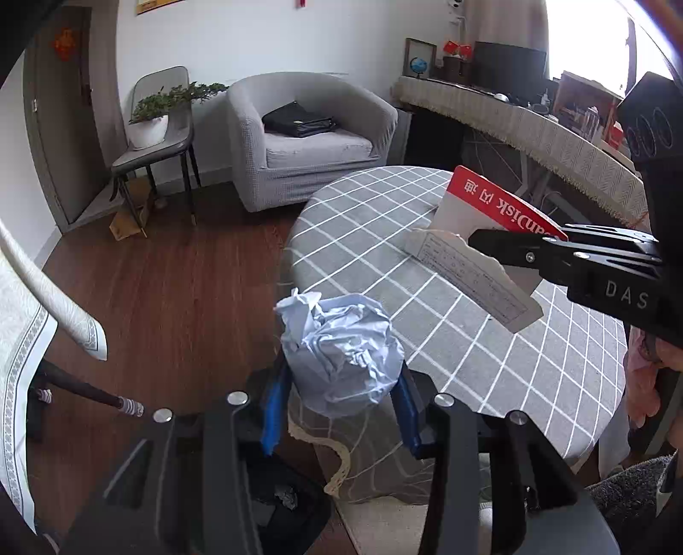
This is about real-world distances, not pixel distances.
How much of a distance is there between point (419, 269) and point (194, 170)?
1.52 metres

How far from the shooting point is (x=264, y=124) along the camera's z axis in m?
1.12

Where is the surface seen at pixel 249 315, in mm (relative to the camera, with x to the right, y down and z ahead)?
(-293, 105, 817)

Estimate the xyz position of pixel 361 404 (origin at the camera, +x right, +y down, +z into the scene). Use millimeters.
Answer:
(8, 44, 87)

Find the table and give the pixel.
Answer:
(491, 353)

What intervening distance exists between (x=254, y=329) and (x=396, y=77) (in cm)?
171.1

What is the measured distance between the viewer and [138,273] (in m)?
0.91

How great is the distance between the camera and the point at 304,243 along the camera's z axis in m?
0.26

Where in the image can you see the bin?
(277, 507)

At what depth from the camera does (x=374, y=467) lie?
0.545ft

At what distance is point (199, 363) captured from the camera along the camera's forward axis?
2.238ft

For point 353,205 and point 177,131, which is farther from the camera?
point 177,131

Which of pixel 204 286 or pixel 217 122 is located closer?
pixel 204 286

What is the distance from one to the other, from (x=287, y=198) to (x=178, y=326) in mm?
675

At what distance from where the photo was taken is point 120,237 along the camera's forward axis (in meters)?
1.07

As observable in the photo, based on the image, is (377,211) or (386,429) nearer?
(386,429)

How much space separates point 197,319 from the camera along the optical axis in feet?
2.58

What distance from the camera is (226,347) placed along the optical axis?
73.1 centimetres

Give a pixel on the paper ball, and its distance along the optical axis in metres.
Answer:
[342,349], 0.084 metres

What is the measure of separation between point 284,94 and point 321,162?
22.95 inches
